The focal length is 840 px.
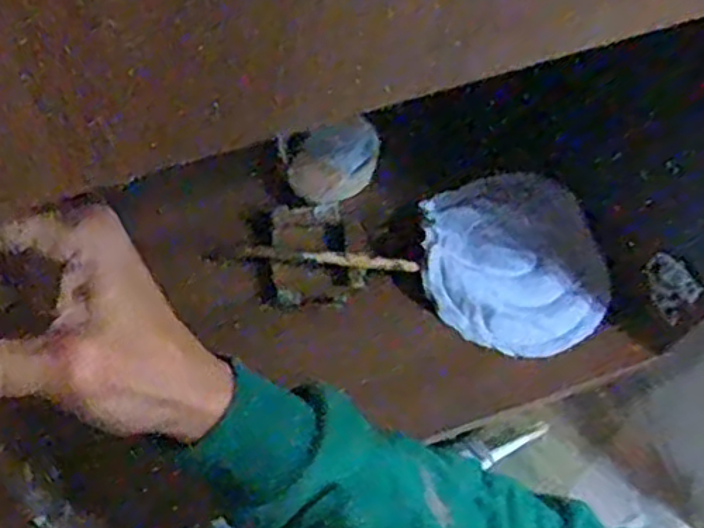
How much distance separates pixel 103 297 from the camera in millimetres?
305

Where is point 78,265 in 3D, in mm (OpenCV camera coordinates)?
(-100, 0, 303)

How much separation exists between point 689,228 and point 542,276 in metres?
0.117

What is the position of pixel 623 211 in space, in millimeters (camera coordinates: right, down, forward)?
(203, -37, 683)

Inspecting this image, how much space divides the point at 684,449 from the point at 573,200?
32.2 cm

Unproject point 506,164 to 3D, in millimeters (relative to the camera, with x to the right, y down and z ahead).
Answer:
(125, -80, 735)

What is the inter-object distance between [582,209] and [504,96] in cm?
10.9

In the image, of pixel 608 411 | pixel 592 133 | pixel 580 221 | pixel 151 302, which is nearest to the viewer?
pixel 151 302

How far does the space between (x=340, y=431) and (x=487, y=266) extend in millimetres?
364

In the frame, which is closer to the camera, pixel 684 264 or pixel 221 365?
pixel 221 365

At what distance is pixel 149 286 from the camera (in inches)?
12.70

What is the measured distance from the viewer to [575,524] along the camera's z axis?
411 millimetres

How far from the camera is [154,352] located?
1.024ft

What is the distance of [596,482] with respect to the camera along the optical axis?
89.8 centimetres

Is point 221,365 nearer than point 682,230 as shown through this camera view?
Yes

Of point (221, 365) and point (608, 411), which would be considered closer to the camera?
point (221, 365)

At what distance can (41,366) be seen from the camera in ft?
0.951

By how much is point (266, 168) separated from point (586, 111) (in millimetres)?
242

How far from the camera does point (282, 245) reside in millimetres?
704

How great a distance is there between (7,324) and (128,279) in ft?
0.157

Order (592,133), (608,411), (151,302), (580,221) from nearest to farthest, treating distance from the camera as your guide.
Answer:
1. (151,302)
2. (592,133)
3. (580,221)
4. (608,411)

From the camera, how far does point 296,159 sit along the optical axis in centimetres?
70.3

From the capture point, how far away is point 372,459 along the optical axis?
36.8 centimetres
